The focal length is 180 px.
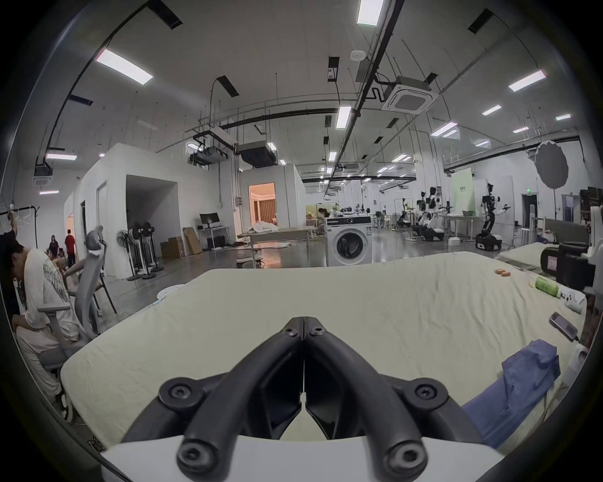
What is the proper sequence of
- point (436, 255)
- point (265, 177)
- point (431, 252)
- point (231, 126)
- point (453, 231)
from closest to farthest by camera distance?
point (436, 255) < point (431, 252) < point (231, 126) < point (453, 231) < point (265, 177)

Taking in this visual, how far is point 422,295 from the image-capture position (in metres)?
0.56

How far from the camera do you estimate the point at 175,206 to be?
447.7 cm

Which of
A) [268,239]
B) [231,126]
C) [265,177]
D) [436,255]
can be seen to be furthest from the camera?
[265,177]

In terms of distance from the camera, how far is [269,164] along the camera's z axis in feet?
22.19

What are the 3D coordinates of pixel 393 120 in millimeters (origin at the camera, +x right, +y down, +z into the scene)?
(4260, -5634, 6304)

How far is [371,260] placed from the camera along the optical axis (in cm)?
221.1

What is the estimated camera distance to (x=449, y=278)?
0.65m

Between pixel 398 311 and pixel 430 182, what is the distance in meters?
7.48

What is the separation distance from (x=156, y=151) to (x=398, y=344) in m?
10.30

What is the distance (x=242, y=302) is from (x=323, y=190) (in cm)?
821.3

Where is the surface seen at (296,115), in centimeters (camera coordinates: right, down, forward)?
(-16.1, -340.9, 401.9)

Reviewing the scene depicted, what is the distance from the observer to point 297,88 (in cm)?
439.6

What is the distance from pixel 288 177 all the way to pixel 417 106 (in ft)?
17.20

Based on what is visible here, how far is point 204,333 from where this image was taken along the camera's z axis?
1.444 ft

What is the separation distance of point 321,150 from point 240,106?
5049 millimetres

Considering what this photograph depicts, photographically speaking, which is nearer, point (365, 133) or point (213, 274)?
point (213, 274)

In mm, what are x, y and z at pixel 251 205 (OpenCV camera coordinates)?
(-2140, -1526, 7247)

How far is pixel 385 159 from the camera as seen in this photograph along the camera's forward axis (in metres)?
7.97

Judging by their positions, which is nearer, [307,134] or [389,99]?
[389,99]

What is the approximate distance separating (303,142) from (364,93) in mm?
6167

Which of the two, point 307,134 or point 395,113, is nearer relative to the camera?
point 395,113

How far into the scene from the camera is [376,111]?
574.0 cm
